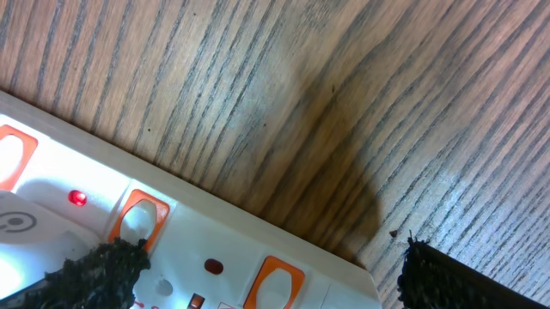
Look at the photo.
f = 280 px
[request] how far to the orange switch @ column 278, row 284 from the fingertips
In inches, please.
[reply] 0.5
